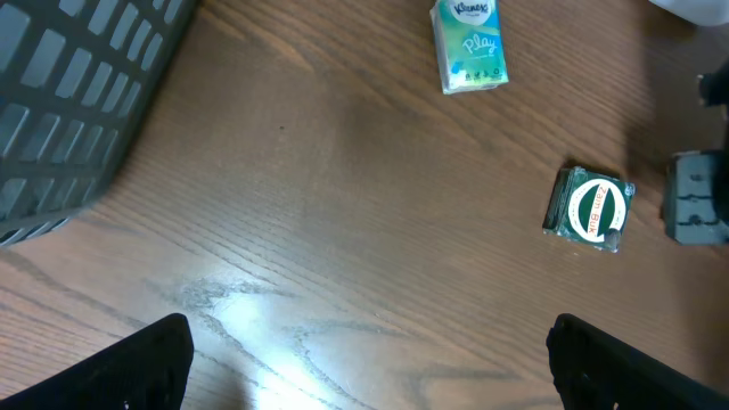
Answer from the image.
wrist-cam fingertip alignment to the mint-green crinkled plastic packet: 8.5 cm right, 4.4 cm up.
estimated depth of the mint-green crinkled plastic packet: 30.0 cm.
